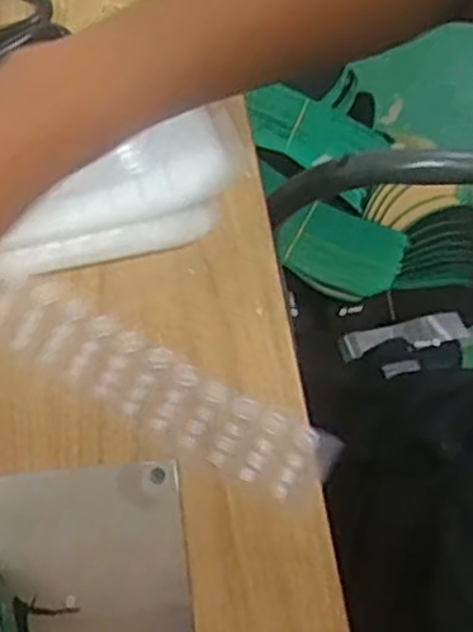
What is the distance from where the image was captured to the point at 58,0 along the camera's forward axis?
475 millimetres

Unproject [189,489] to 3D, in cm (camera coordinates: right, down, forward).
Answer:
(-2.2, 8.1, 36.4)

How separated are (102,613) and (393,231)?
779 millimetres

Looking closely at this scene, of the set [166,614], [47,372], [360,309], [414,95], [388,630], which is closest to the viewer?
[166,614]

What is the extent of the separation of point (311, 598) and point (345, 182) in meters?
0.286

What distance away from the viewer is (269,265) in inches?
16.21

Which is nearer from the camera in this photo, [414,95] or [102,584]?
[102,584]

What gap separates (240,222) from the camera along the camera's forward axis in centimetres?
42.2

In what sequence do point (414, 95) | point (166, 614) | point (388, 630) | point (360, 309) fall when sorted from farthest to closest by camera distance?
point (414, 95) > point (360, 309) > point (388, 630) > point (166, 614)

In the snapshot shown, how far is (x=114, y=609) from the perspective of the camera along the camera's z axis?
0.339 meters

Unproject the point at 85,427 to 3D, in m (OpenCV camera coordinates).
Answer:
(-0.073, 0.054, 0.373)

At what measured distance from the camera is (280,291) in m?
0.405

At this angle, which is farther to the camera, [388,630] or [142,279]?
[388,630]

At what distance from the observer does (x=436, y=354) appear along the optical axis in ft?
3.572

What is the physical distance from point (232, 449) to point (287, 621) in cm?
7.9

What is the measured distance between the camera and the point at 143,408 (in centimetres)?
37.8

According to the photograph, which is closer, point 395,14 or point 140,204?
point 395,14

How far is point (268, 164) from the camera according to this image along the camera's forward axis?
101.0cm

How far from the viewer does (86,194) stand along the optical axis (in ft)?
1.315

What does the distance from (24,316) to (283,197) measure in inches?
9.03

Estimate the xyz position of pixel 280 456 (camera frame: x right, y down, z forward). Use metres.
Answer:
(0.020, 0.066, 0.370)

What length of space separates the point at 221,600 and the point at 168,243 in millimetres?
180

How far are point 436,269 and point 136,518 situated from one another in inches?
30.66
